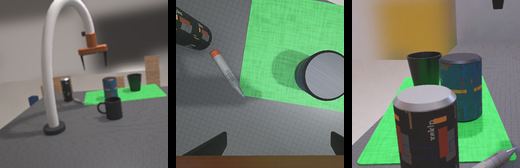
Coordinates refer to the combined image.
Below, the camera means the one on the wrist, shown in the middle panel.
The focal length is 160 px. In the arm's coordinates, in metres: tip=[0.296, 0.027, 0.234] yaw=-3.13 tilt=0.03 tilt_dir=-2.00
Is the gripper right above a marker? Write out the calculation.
Marker: at (226, 71)
Where the gripper would land: (277, 103)
Gap right in the image ≈ -0.101 m
Gap up in the image ≈ 0.067 m
Image right, in the arm's axes = (cos(yaw), sin(yaw)) = (cos(-3.13), sin(-3.13)) = (-1.000, -0.012)
Image up, in the arm's axes = (-sin(yaw), cos(yaw)) = (0.012, -1.000)
Move = gap right × image right + gap up × image up = -0.101 × (-1.000, -0.012) + 0.067 × (0.012, -1.000) = (0.102, -0.066) m
New position = tip + move = (0.296, 0.027) + (0.102, -0.066) = (0.398, -0.039) m
Length of the move = √(0.102² + (-0.066)²) = 0.121 m
Lined up (within 0.02 m)? 0.121 ≥ 0.02, so no
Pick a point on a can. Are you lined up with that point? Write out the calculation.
Can: at (324, 75)
Where the gripper would land: (277, 103)
Gap right in the image ≈ 0.066 m
Gap up in the image ≈ 0.060 m
Image right, in the arm's axes = (cos(yaw), sin(yaw)) = (cos(-3.13), sin(-3.13)) = (-1.000, -0.012)
Image up, in the arm's axes = (-sin(yaw), cos(yaw)) = (0.012, -1.000)
Move = gap right × image right + gap up × image up = 0.066 × (-1.000, -0.012) + 0.060 × (0.012, -1.000) = (-0.065, -0.061) m
New position = tip + move = (0.296, 0.027) + (-0.065, -0.061) = (0.231, -0.034) m
Length of the move = √((-0.065)² + (-0.061)²) = 0.089 m
Lined up (within 0.02 m)? 0.089 ≥ 0.02, so no
